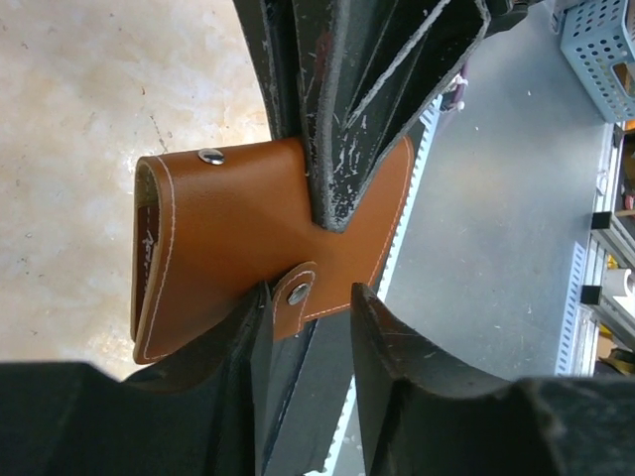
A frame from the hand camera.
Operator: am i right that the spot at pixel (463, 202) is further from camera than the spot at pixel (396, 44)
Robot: Yes
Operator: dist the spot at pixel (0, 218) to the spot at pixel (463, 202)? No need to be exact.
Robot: 41 centimetres
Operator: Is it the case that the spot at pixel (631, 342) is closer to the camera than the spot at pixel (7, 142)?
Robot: No
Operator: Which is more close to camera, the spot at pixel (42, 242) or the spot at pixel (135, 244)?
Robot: The spot at pixel (135, 244)
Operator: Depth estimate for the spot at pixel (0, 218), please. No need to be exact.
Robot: 22 centimetres
